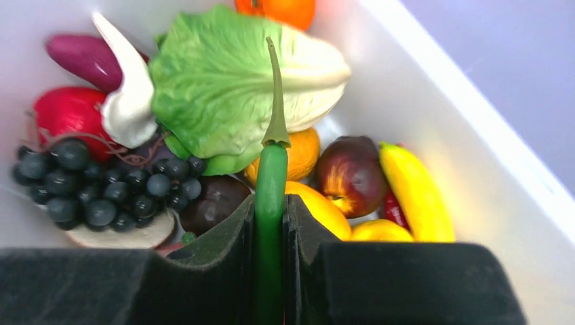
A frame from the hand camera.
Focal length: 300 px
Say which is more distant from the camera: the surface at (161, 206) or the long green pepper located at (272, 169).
the surface at (161, 206)
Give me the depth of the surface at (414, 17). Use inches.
about 9.5 in
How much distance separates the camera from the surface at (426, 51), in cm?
about 22.0 cm
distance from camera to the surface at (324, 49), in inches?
about 10.1 in
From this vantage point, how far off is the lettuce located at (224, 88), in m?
about 0.227 m
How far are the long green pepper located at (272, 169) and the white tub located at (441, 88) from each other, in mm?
about 164 mm
